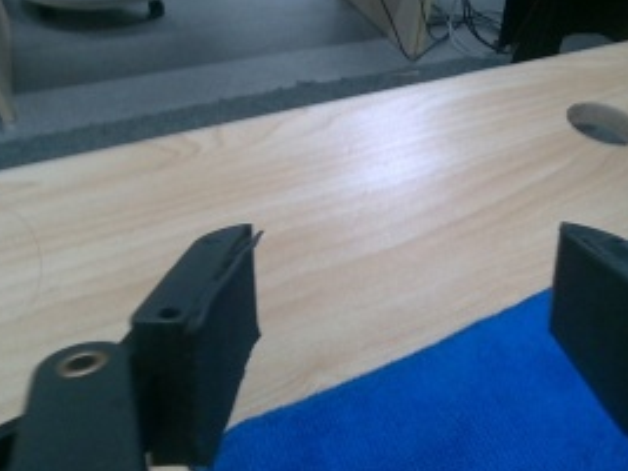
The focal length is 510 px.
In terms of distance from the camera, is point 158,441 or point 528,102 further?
point 528,102

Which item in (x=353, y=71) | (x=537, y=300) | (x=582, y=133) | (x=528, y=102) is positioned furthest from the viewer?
(x=353, y=71)

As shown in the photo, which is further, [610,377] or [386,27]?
[386,27]

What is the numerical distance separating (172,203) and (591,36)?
1.517 meters

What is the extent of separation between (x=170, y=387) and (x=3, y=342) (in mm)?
168

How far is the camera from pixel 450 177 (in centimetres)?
28.0

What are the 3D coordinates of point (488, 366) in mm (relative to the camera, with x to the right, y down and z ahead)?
(68, 51, 196)

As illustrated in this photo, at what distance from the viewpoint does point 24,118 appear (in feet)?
4.221

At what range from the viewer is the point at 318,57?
1.538 m

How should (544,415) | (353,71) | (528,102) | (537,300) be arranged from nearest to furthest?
(544,415) → (537,300) → (528,102) → (353,71)

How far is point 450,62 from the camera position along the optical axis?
1562 mm

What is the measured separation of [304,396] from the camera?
7.50 inches

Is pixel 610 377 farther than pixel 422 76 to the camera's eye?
No

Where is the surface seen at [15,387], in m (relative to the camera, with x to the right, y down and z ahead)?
(-0.107, 0.055, 0.192)

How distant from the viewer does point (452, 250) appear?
0.242 meters

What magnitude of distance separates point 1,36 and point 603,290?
169.1cm

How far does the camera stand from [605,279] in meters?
0.079

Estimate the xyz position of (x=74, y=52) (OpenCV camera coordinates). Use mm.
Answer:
(-686, -524, 1509)

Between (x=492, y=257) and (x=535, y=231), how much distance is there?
3.2cm

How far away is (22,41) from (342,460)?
1737mm

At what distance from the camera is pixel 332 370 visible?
7.78 inches

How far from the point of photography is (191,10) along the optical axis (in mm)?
1720

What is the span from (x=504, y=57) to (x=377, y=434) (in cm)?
164.7
